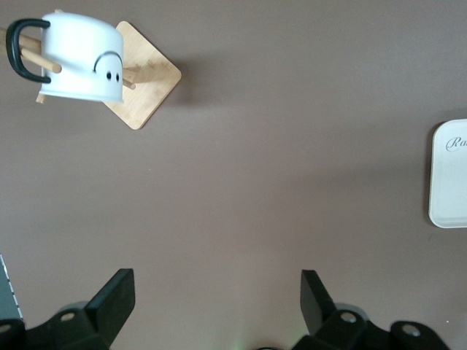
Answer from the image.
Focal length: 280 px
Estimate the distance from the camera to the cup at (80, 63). 30.7 cm or so.
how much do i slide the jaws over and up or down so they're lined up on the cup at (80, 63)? Roughly 16.0 cm left and 17.5 cm up.
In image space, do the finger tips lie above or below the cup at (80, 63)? The finger tips appear below the cup at (80, 63) in the shot.
